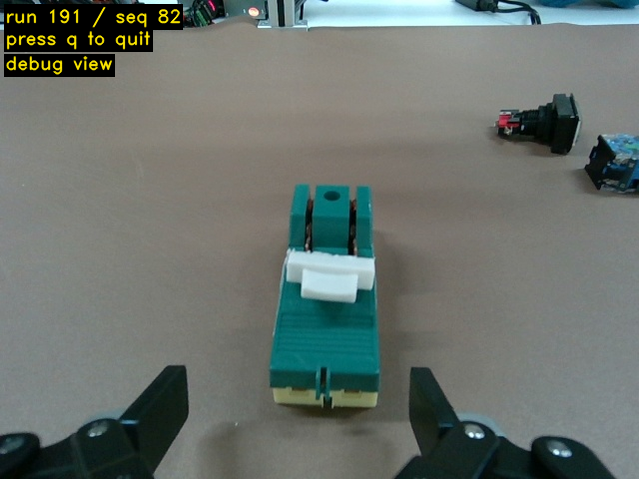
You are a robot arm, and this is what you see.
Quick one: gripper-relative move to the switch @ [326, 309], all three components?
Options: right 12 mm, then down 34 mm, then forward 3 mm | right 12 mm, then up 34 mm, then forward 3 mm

right 12 mm, then up 34 mm, then forward 3 mm

